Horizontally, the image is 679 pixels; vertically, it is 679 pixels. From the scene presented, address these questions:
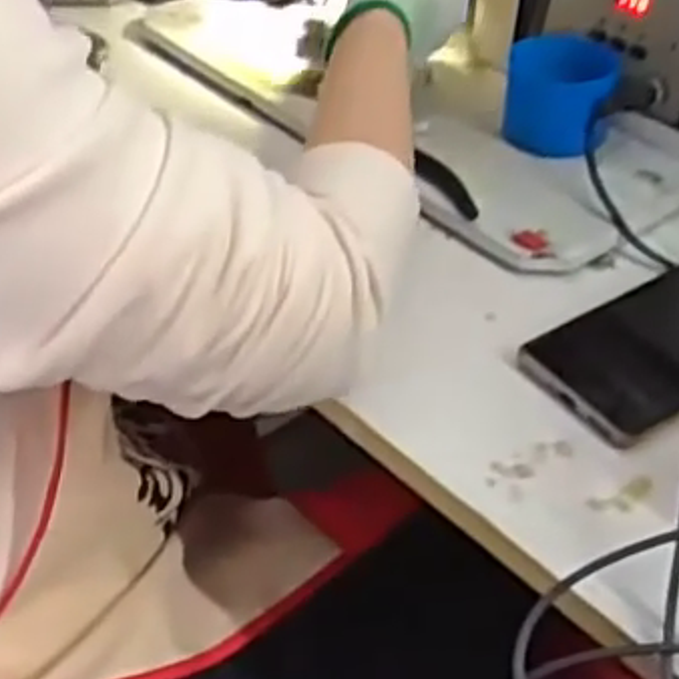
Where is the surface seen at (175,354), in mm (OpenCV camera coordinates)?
(-61, 6, 421)

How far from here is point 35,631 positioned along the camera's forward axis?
574 mm

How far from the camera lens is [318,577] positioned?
663 mm

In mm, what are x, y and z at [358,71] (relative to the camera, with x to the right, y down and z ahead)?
(10, -137, 575)

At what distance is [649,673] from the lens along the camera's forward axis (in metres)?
0.436

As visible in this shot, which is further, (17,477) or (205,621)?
(205,621)

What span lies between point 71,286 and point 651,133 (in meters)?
0.422

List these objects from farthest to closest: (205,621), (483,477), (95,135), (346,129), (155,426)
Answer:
(155,426) > (205,621) > (346,129) > (483,477) > (95,135)

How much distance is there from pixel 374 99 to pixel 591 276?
15.3cm

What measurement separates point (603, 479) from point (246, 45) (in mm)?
425

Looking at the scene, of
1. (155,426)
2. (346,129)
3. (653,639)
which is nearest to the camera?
(653,639)

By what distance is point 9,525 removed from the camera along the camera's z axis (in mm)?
548

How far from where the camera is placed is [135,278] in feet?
1.315

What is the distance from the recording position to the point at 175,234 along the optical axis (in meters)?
0.405

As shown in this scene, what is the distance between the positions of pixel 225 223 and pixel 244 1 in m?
0.457

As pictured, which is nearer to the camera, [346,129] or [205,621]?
[346,129]

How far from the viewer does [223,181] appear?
16.63 inches

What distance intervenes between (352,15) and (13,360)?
0.289m

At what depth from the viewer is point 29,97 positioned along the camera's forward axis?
1.225 feet

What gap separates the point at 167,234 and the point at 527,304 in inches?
9.34

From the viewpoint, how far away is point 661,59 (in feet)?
2.218

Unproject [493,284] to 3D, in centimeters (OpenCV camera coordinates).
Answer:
(8.1, -2.9, 59.5)

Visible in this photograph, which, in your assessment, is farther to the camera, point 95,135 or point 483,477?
point 483,477
